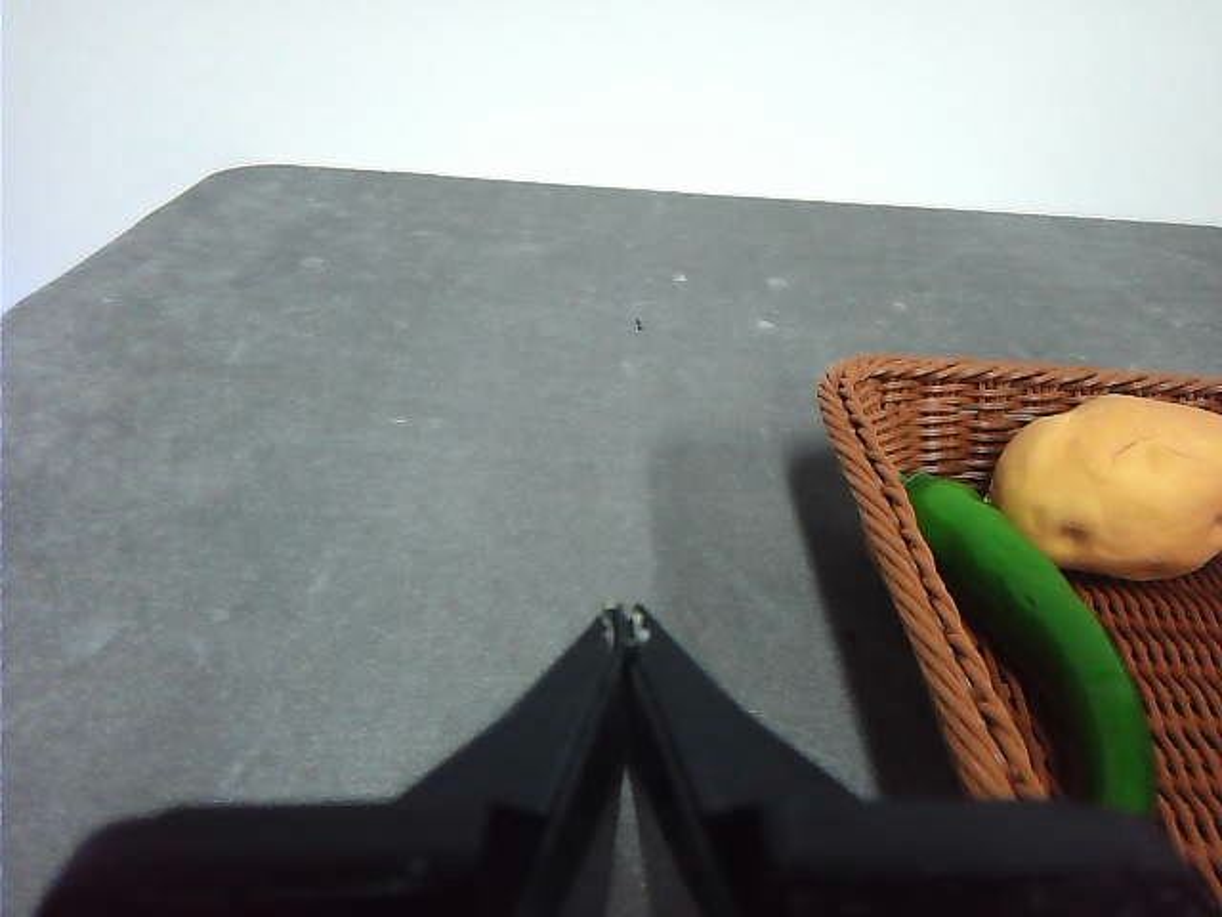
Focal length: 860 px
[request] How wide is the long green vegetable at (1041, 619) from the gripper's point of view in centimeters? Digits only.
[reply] 2.9
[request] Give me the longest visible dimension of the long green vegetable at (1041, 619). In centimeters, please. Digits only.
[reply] 12.4
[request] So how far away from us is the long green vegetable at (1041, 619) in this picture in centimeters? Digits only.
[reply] 26.6
